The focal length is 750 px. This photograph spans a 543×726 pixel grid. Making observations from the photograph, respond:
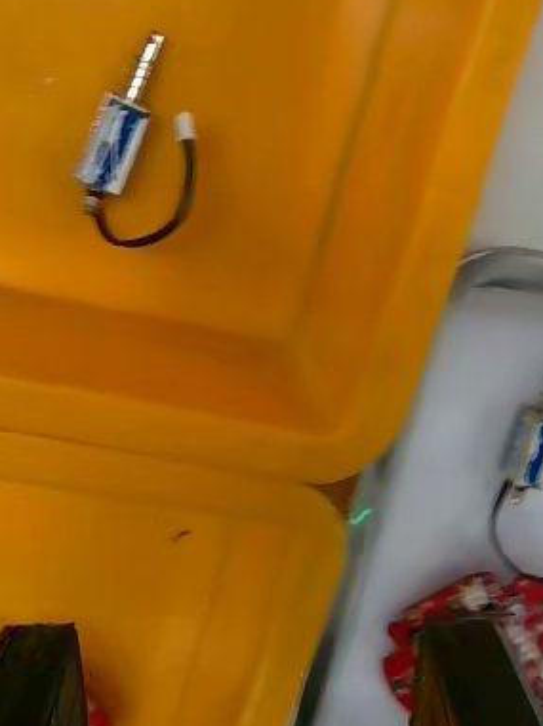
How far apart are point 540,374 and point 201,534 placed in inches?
5.82

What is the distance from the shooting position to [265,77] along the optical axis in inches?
9.58

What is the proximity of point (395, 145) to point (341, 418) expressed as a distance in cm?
8.3

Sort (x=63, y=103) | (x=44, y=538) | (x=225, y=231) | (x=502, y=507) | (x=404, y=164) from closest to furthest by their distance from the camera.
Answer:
(x=404, y=164), (x=63, y=103), (x=225, y=231), (x=44, y=538), (x=502, y=507)

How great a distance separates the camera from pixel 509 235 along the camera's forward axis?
0.911 feet

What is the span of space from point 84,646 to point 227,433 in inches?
5.80

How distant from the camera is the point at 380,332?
0.212 meters

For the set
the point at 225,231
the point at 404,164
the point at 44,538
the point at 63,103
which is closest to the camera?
the point at 404,164

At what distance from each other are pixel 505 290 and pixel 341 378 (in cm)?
9.1

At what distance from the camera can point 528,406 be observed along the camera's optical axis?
0.995ft

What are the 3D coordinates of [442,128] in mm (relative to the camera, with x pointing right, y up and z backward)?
(45, 62, -194)

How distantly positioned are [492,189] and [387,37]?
6.8 cm

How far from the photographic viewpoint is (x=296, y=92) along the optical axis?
0.810 ft

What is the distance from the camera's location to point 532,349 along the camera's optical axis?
29.5 centimetres

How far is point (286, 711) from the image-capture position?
256 mm

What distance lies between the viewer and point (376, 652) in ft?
1.094

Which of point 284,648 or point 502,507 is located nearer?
point 284,648

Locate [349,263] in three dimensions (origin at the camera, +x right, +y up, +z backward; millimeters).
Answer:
(25, 33, -244)

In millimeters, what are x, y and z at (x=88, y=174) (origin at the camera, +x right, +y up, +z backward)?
(-58, 60, -231)

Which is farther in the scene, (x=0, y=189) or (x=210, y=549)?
(x=210, y=549)

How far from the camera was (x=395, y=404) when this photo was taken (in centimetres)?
22.0

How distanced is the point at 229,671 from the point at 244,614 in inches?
0.86

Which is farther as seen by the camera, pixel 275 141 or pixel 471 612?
pixel 471 612
